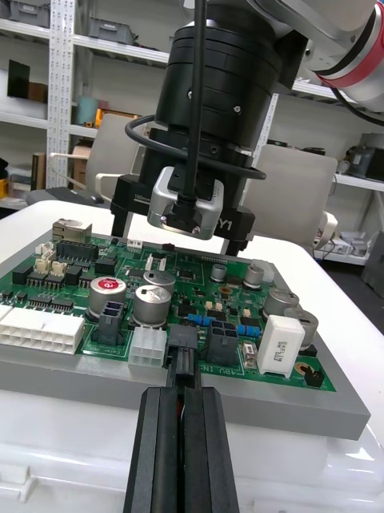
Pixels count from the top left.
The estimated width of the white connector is 1.4cm.
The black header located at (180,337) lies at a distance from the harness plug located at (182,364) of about 1.5cm.
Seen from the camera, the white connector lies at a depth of 12.9cm.
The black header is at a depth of 13.5cm.
